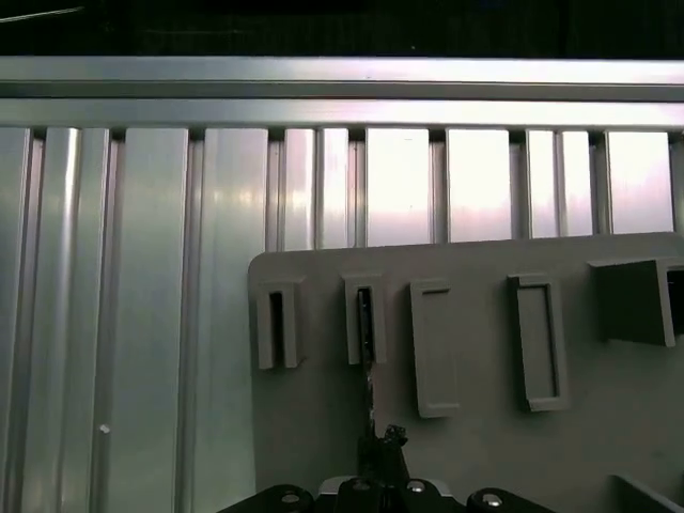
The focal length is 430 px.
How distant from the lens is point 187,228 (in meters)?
0.203

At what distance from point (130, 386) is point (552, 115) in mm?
242

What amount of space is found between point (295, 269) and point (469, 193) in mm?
92

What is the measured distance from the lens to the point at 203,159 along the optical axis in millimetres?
206

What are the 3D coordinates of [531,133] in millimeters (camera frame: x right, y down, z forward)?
(95, -64, 209)

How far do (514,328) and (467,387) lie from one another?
0.034 m

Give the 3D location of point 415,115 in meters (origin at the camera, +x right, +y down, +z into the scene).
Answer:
(0.037, -0.072, 0.208)

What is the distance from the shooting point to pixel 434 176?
208 millimetres

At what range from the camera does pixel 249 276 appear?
19.8cm

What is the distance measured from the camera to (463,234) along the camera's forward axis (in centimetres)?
20.4

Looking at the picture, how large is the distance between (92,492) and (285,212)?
0.159 m

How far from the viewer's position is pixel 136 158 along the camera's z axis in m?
0.205

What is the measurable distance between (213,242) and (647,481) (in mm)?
229

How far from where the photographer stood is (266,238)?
0.204 meters

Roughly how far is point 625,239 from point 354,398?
0.491 feet

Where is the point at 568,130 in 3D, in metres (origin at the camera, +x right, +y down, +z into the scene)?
(0.113, -0.066, 0.209)

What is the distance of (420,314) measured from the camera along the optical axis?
18.5 centimetres

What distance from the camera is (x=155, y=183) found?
0.204 m
